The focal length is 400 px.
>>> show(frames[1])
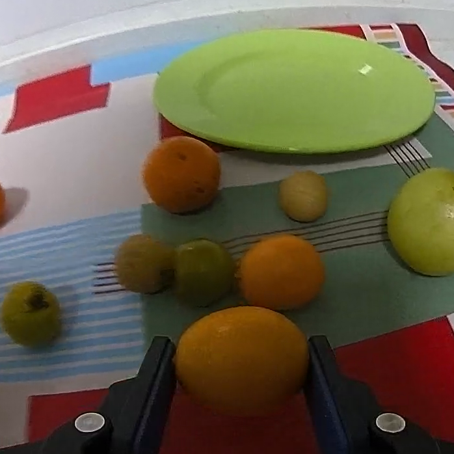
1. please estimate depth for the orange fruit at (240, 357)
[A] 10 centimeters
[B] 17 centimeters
[A] 10 centimeters
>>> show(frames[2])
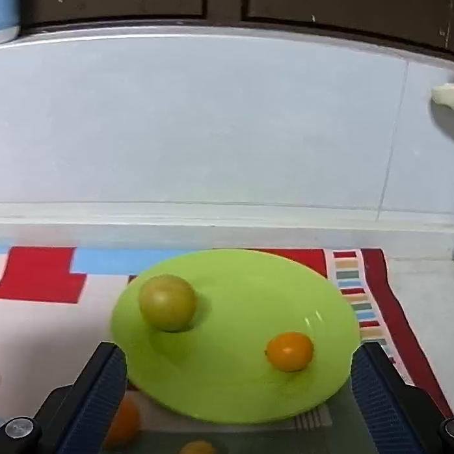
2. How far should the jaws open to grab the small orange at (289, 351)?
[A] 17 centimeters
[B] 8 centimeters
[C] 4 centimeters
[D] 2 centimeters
[C] 4 centimeters
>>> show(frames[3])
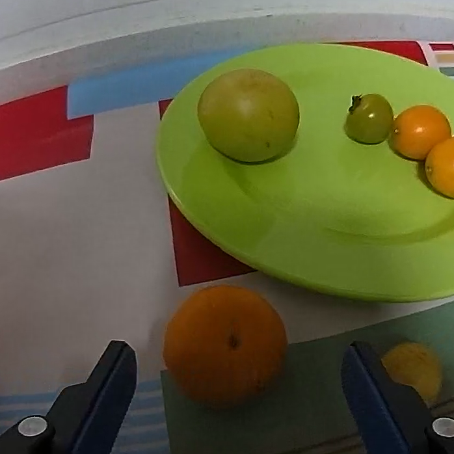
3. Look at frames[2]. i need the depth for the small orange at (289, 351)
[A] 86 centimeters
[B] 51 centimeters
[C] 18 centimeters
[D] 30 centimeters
[D] 30 centimeters
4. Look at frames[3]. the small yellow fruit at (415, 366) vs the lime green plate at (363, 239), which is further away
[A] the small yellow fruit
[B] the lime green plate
[B] the lime green plate
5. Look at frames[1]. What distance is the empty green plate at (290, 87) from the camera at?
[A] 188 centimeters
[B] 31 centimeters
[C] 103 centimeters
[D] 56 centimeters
[B] 31 centimeters
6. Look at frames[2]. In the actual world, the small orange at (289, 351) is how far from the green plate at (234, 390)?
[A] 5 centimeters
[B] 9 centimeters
[A] 5 centimeters
